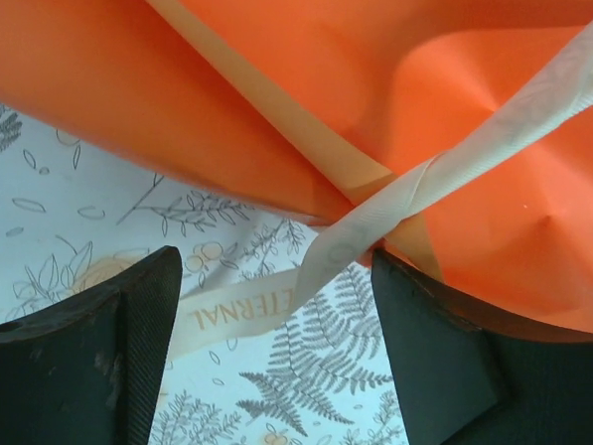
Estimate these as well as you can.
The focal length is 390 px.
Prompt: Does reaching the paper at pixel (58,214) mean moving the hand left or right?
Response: left

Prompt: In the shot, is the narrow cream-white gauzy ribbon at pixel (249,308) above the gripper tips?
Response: no

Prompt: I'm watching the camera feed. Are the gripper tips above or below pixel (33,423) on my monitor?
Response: above

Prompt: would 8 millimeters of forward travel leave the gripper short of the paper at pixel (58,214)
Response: yes

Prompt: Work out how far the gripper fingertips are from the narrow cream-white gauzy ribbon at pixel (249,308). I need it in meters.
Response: 0.051 meters

